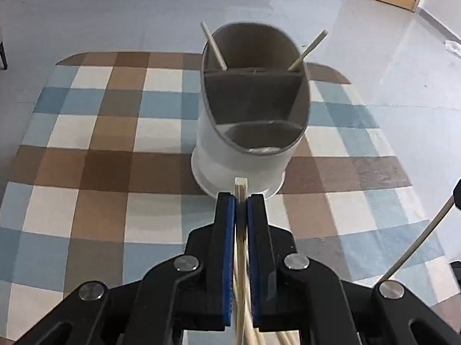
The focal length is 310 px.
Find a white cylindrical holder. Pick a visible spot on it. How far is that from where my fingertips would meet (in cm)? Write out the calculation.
Where the fingertips would meet: at (237, 209), depth ≈ 13.1 cm
White cylindrical holder: at (254, 108), depth ≈ 31.8 cm
Ahead = object depth - fingertip depth = 31.8 - 13.1 = 18.7 cm
Right of the fingertips ≈ 1.7 cm
Down from the fingertips ≈ -5.7 cm
Total distance = sqrt(ahead^2 + right^2 + down^2) = sqrt(18.7^2 + 1.7^2 + (-5.7)^2) = 19.6 cm
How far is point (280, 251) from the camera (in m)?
0.084
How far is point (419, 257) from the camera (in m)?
0.334
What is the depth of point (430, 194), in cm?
90.2
